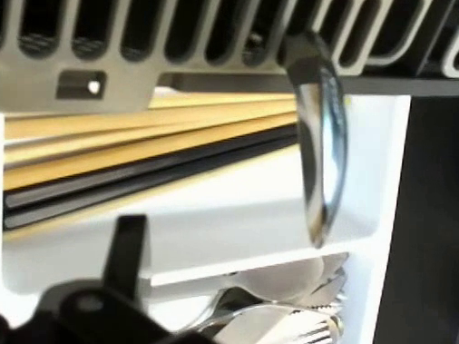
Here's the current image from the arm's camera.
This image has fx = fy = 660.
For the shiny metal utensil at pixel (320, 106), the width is 1.1cm.
